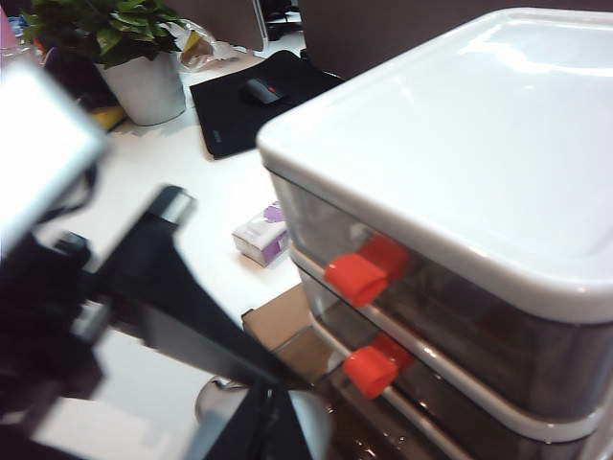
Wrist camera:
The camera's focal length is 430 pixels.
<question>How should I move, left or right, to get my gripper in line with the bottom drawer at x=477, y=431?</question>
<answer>Right, that's it.</answer>
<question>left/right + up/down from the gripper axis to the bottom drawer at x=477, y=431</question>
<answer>Move the gripper 0.064 m right and 0.053 m down.</answer>
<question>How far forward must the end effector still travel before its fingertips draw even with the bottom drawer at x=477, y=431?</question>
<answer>0.029 m in the pointing direction.</answer>
